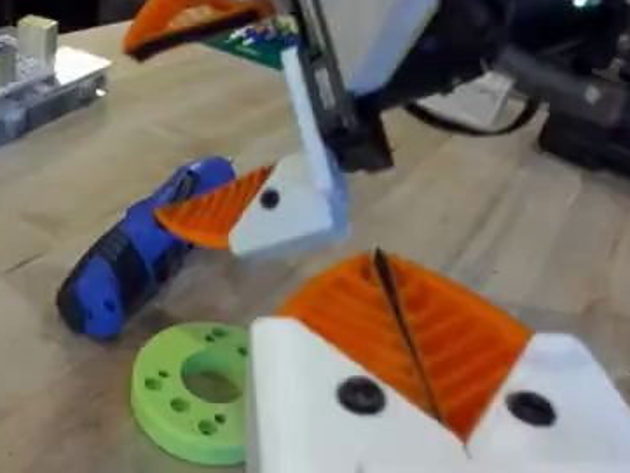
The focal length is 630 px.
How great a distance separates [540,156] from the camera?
78.5cm

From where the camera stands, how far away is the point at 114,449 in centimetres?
31.0

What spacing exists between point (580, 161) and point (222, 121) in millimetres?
422

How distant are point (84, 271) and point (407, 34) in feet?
0.73

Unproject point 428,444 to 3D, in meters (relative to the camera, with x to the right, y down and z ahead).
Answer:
(0.018, 0.034, 0.109)

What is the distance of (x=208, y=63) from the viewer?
2.546 feet

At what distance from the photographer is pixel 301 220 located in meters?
0.30

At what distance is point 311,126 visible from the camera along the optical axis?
289mm

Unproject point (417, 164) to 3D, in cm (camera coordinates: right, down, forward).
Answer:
(10.4, -7.4, 67.9)

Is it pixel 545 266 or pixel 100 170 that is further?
pixel 545 266

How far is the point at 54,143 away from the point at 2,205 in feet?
0.35

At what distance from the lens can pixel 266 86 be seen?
0.76 m

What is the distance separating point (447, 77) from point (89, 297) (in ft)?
0.72

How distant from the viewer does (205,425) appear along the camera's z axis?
319mm

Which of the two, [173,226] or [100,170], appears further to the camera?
[100,170]

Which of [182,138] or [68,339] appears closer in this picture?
[68,339]

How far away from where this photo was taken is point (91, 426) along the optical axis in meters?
0.32

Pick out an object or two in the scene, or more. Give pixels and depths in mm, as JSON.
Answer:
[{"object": "screwdriver", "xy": [135, 255], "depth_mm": 379}]
